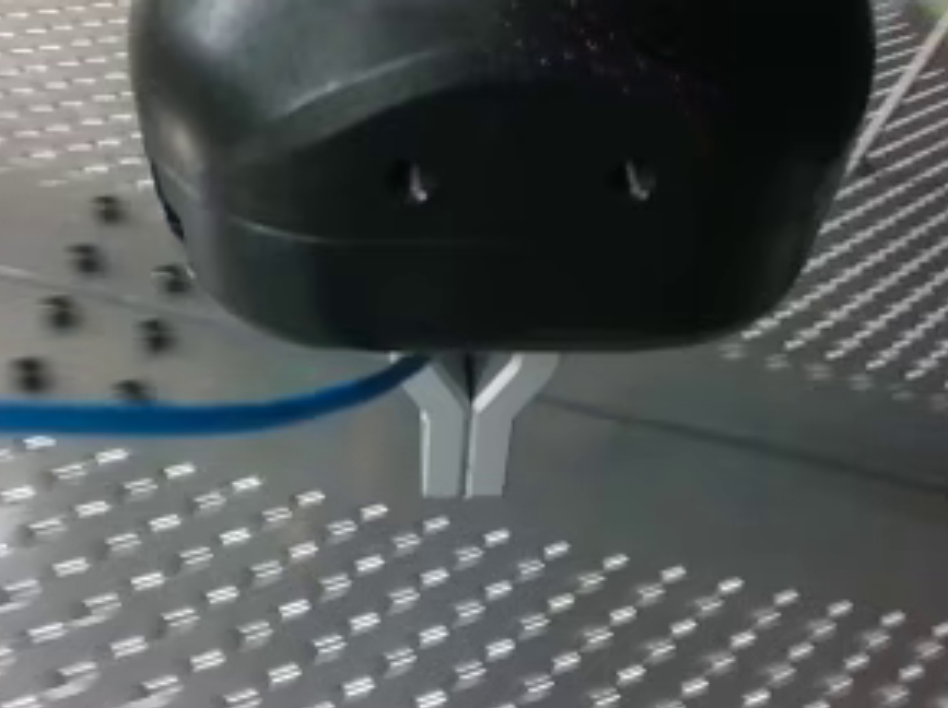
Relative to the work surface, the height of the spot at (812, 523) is 0.0 cm.
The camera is 22.9 cm above the work surface.
